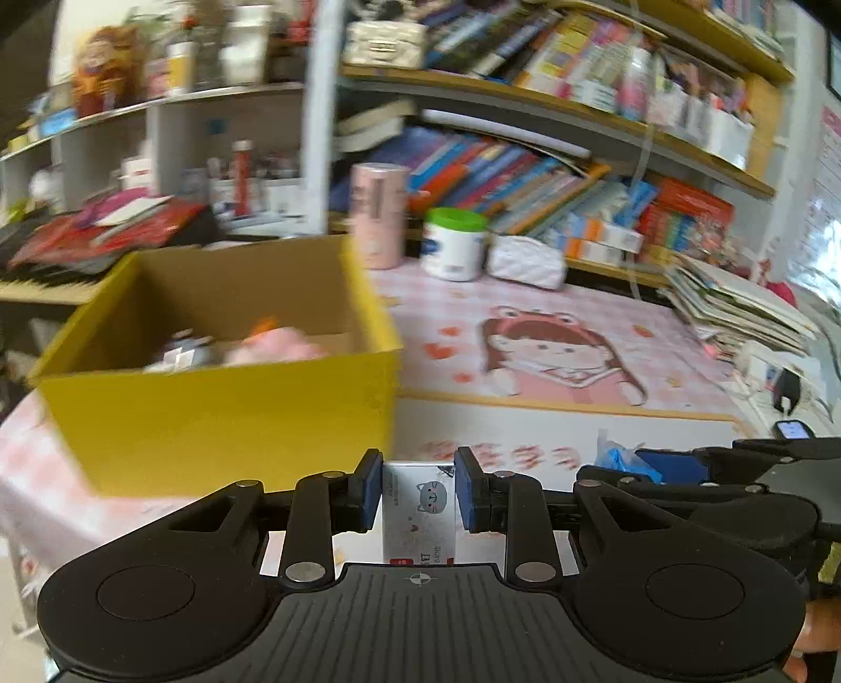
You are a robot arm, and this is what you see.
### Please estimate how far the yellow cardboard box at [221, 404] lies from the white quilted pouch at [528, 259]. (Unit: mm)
~542 mm

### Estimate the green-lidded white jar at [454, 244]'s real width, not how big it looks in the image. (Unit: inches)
~3.9 in

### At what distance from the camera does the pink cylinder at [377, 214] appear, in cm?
~57.2 cm

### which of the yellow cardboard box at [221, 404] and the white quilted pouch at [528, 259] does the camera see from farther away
The white quilted pouch

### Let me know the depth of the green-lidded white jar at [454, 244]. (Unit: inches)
~23.0 in

